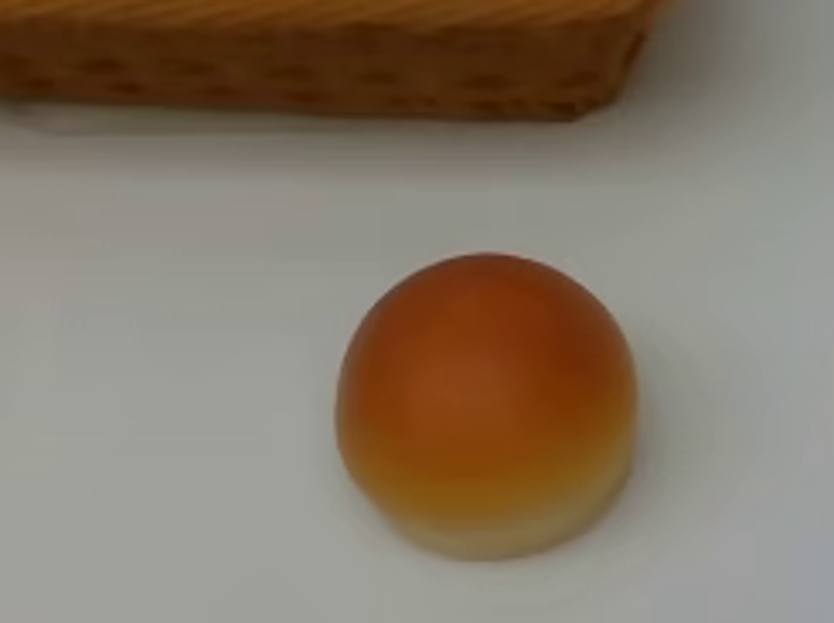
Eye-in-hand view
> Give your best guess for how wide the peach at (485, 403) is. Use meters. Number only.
0.061
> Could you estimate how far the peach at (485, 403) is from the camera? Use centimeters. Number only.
40.3
